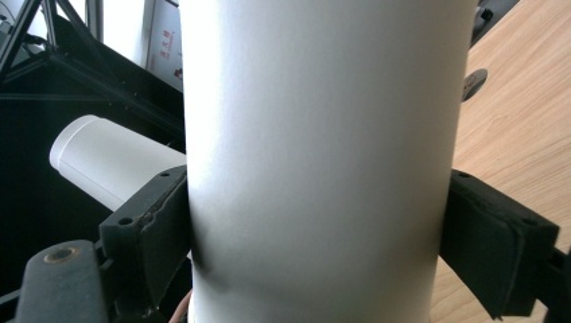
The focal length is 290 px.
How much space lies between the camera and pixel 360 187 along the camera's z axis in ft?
0.203

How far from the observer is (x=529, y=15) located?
331 mm

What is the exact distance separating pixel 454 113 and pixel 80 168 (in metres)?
0.273

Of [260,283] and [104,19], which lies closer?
[260,283]

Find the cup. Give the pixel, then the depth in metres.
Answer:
[317, 155], 0.060 metres

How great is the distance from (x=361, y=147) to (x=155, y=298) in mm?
58

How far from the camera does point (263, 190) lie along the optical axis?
0.209 feet

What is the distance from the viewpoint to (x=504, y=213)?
66 millimetres

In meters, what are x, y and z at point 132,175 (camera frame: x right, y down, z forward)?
(-0.124, 0.011, 0.239)

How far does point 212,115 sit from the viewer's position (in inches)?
2.57

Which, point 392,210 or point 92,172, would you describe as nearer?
point 392,210

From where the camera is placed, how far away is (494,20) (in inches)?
59.42

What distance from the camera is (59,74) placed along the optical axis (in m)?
1.588

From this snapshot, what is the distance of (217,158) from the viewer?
6.7 centimetres

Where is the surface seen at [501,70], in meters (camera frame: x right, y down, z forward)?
(0.245, -0.103, 0.326)

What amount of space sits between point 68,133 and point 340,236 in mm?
268

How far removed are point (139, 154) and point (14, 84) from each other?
1.811 meters

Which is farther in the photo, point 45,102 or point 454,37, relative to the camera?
point 45,102
